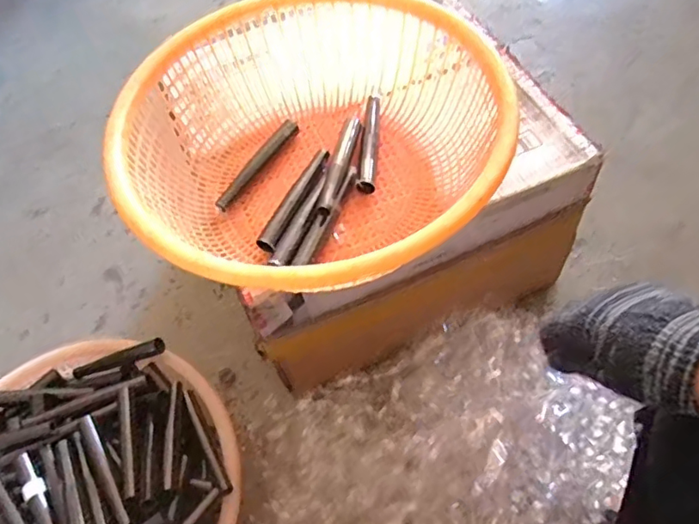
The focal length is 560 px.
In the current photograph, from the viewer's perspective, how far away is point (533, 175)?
2.118ft

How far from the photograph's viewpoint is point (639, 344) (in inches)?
13.59

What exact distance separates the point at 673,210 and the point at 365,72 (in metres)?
0.610

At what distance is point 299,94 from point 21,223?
64.2cm

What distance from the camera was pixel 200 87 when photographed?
2.239 feet

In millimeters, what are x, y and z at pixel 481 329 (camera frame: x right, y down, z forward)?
(179, 92, 762)

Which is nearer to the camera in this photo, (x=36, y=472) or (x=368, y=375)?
(x=36, y=472)

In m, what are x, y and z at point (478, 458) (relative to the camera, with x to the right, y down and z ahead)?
(0.155, 0.237, 0.675)

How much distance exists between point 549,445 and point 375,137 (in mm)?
444

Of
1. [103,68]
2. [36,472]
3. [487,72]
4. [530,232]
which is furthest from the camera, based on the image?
[103,68]

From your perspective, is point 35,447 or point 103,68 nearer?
point 35,447

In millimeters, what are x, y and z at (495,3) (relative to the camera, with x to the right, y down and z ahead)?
(328, -581, 1259)

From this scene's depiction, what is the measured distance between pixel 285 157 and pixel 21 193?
683 mm

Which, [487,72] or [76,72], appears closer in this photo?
[487,72]

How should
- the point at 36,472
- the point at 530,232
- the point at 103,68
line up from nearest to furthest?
the point at 36,472
the point at 530,232
the point at 103,68

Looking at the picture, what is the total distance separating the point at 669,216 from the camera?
38.00 inches

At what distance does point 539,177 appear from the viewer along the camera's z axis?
0.646m

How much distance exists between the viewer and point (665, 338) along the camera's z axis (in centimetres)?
34.0

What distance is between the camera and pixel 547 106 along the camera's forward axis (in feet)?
2.276

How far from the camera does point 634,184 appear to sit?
3.180 feet

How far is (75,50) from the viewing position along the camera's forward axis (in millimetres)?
1282

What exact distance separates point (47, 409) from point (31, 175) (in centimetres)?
59.6

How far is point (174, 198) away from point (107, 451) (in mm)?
304
